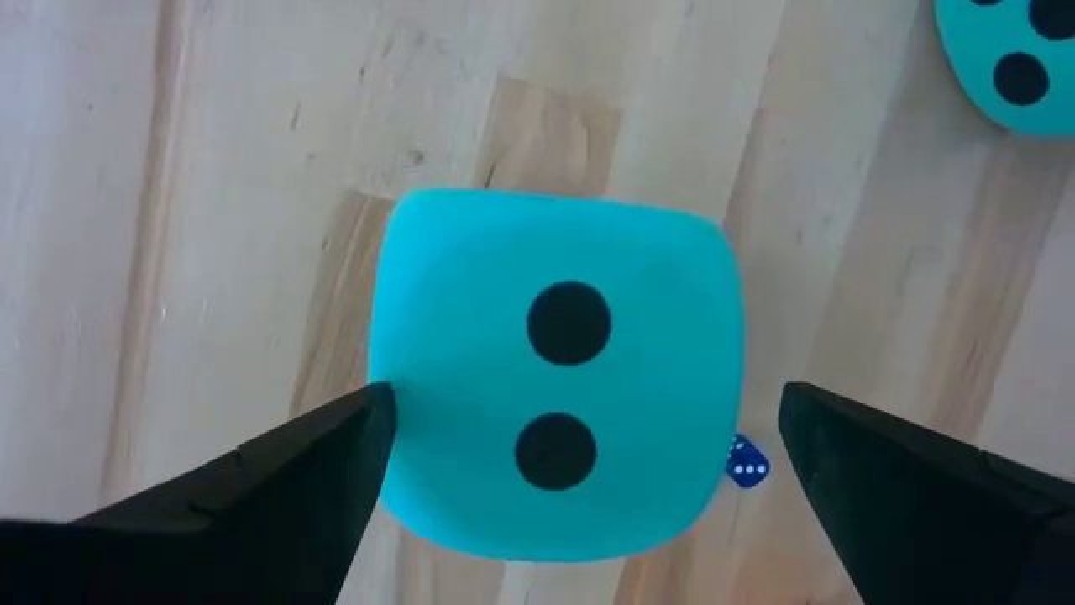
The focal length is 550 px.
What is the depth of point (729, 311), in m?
0.111
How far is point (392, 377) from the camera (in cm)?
10.6
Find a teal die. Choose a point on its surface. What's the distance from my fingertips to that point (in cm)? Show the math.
Where the fingertips would meet: at (592, 402), depth ≈ 11.0 cm
Teal die: at (558, 395), depth ≈ 10.9 cm
Forward = object depth - fingertip depth = 10.9 - 11.0 = -0.1 cm
Right of the fingertips ≈ -0.7 cm
Down from the fingertips ≈ -0.1 cm
Distance = √(forward² + right² + down²) = √((-0.1)² + (-0.7)² + (-0.1)²) = 0.7 cm
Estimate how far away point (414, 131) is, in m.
0.175
